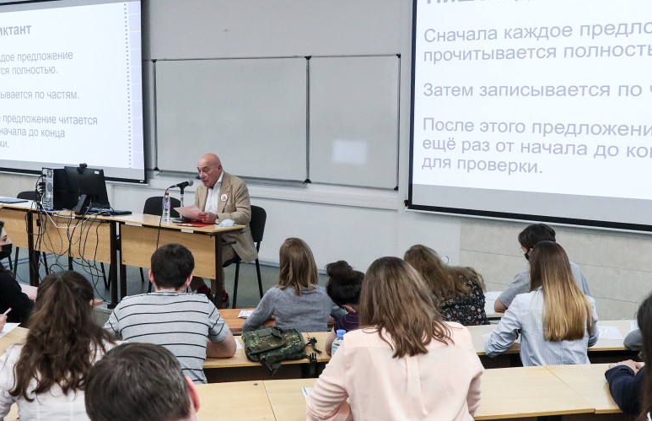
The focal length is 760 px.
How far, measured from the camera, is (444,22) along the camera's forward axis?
668cm

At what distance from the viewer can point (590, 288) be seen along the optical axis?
21.0 ft

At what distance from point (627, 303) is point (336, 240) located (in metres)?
2.65

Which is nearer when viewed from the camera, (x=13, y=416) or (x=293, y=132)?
(x=13, y=416)

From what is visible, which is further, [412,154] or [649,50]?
[412,154]

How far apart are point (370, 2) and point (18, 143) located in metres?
5.08

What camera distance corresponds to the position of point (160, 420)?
4.72ft

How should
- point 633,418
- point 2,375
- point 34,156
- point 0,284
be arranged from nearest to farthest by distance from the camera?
1. point 2,375
2. point 633,418
3. point 0,284
4. point 34,156

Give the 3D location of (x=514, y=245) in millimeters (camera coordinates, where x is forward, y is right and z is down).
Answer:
(6655, 1575, 303)

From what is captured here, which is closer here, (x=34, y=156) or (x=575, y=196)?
(x=575, y=196)

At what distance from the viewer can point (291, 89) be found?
7.57 meters

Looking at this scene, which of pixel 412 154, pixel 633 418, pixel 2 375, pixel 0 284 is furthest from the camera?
pixel 412 154

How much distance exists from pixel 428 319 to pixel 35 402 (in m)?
1.33

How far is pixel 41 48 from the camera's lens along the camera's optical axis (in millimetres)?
9080

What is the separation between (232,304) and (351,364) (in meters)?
4.45

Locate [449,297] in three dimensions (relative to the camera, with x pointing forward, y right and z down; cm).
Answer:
(418, 65, 47)

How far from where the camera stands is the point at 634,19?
19.4 ft

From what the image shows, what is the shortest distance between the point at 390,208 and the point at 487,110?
1.29 metres

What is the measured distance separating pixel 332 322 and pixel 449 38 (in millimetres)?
3255

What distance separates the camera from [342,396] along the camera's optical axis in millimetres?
2628

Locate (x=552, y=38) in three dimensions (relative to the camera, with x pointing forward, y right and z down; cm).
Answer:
(623, 175, -134)

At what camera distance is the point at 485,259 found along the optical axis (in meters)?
6.83

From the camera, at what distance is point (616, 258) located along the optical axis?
625 cm
